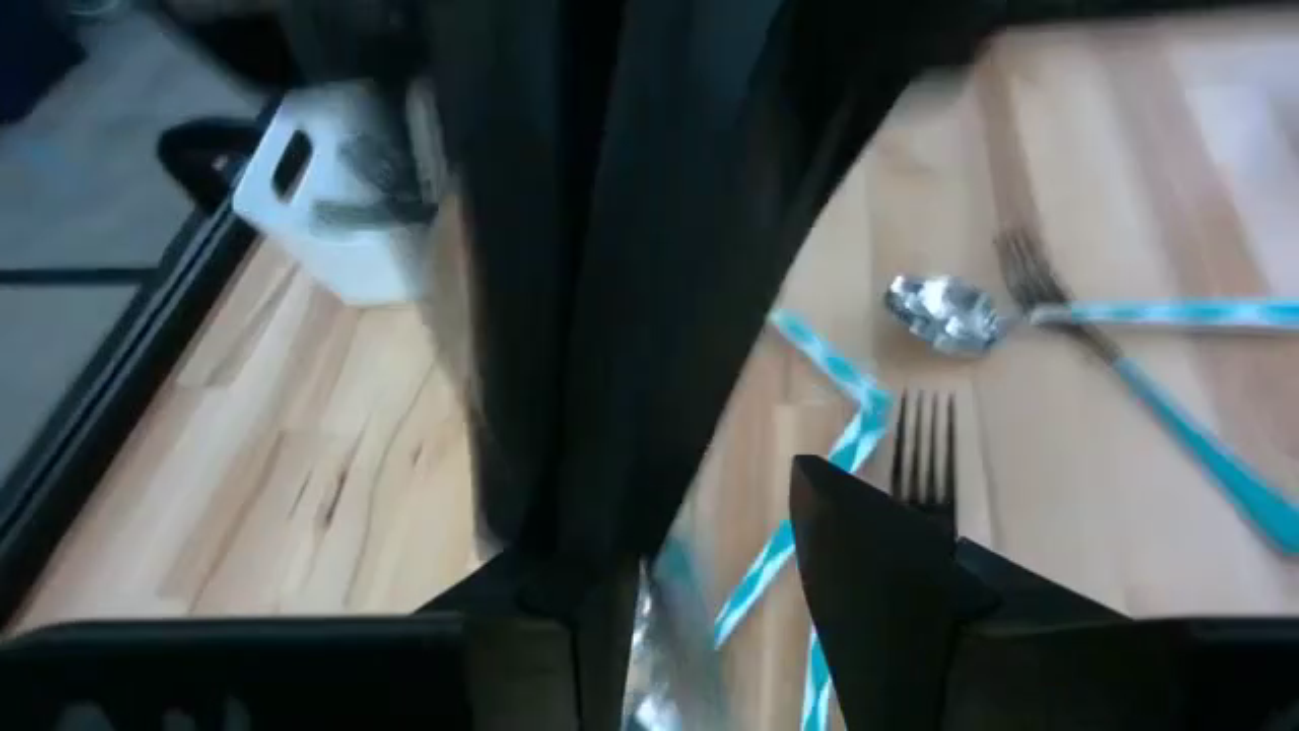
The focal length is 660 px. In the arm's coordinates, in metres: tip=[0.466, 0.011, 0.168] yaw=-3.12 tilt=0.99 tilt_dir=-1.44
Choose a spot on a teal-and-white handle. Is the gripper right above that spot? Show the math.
Teal-and-white handle: at (1188, 313)
Spot straight below the gripper: (716, 486)
Offset right in the picture ≈ 0.206 m
Offset up in the picture ≈ 0.146 m
Picture right, in the arm's axes = (cos(yaw), sin(yaw)) = (cos(-3.12), sin(-3.12)) = (-1.000, -0.022)
Picture up, in the arm's axes = (-sin(yaw), cos(yaw)) = (0.022, -1.000)
Move = offset right × picture right + offset up × picture up = 0.206 × (-1.000, -0.022) + 0.146 × (0.022, -1.000) = (-0.203, -0.151) m
Target = tip + move = (0.466, 0.011) + (-0.203, -0.151) = (0.263, -0.140) m
Distance to move = √((-0.203)² + (-0.151)²) = 0.253 m
Lined up (within 0.02 m)? 0.253 ≥ 0.02, so no
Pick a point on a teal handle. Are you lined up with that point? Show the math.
Teal handle: at (1261, 504)
Spot straight below the gripper: (716, 486)
Offset right in the picture ≈ 0.194 m
Offset up in the picture ≈ 0.057 m (measured parallel to the ground, though from here the point appears below the landing spot)
Picture right, in the arm's axes = (cos(yaw), sin(yaw)) = (cos(-3.12), sin(-3.12)) = (-1.000, -0.022)
Picture up, in the arm's axes = (-sin(yaw), cos(yaw)) = (0.022, -1.000)
Move = offset right × picture right + offset up × picture up = 0.194 × (-1.000, -0.022) + 0.057 × (0.022, -1.000) = (-0.193, -0.061) m
Target = tip + move = (0.466, 0.011) + (-0.193, -0.061) = (0.273, -0.050) m
Distance to move = √((-0.193)² + (-0.061)²) = 0.202 m
Lined up (within 0.02 m)? 0.202 ≥ 0.02, so no
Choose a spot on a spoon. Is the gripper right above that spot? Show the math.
Spoon: at (940, 305)
Spot straight below the gripper: (716, 486)
Offset right in the picture ≈ 0.103 m
Offset up in the picture ≈ 0.164 m
Picture right, in the arm's axes = (cos(yaw), sin(yaw)) = (cos(-3.12), sin(-3.12)) = (-1.000, -0.022)
Picture up, in the arm's axes = (-sin(yaw), cos(yaw)) = (0.022, -1.000)
Move = offset right × picture right + offset up × picture up = 0.103 × (-1.000, -0.022) + 0.164 × (0.022, -1.000) = (-0.099, -0.166) m
Target = tip + move = (0.466, 0.011) + (-0.099, -0.166) = (0.367, -0.155) m
Distance to move = √((-0.099)² + (-0.166)²) = 0.193 m
Lined up (within 0.02 m)? 0.193 ≥ 0.02, so no
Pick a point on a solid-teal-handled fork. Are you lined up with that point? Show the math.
Solid-teal-handled fork: at (1036, 287)
Spot straight below the gripper: (716, 486)
Offset right in the picture ≈ 0.149 m
Offset up in the picture ≈ 0.170 m
Picture right, in the arm's axes = (cos(yaw), sin(yaw)) = (cos(-3.12), sin(-3.12)) = (-1.000, -0.022)
Picture up, in the arm's axes = (-sin(yaw), cos(yaw)) = (0.022, -1.000)
Move = offset right × picture right + offset up × picture up = 0.149 × (-1.000, -0.022) + 0.170 × (0.022, -1.000) = (-0.145, -0.173) m
Target = tip + move = (0.466, 0.011) + (-0.145, -0.173) = (0.321, -0.162) m
Distance to move = √((-0.145)² + (-0.173)²) = 0.226 m
Lined up (within 0.02 m)? 0.226 ≥ 0.02, so no
